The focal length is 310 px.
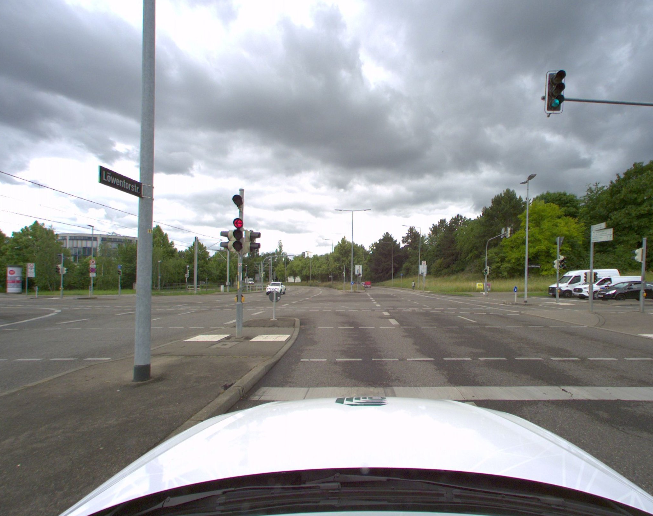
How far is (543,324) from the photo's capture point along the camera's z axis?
9.79 metres

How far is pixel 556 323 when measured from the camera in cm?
998

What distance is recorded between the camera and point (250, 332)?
29.7ft

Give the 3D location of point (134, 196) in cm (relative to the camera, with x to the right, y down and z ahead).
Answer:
(-262, -82, 465)

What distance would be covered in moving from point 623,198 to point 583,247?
814cm

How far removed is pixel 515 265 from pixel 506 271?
1538 mm

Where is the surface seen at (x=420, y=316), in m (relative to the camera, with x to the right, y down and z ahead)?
(3.91, 2.41, 12.40)

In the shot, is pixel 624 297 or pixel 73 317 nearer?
pixel 73 317

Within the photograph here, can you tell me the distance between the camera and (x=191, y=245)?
73.5 m

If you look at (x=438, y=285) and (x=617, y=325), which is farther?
(x=438, y=285)

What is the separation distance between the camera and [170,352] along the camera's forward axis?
6.83 meters

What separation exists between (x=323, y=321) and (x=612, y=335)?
8751mm

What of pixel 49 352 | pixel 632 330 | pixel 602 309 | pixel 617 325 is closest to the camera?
pixel 49 352

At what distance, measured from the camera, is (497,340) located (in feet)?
23.8

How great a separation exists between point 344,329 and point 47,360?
676 centimetres

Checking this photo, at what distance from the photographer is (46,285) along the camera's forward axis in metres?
57.5

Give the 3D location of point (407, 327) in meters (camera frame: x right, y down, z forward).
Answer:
(2.61, 2.19, 9.51)

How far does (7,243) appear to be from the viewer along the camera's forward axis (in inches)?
2495

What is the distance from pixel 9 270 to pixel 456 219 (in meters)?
77.3

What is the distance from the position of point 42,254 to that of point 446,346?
61.6 meters

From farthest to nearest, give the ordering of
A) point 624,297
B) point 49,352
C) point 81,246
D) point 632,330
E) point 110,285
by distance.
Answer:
point 81,246 > point 110,285 > point 624,297 > point 632,330 > point 49,352

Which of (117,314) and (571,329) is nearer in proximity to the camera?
(571,329)

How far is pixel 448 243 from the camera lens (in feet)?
223
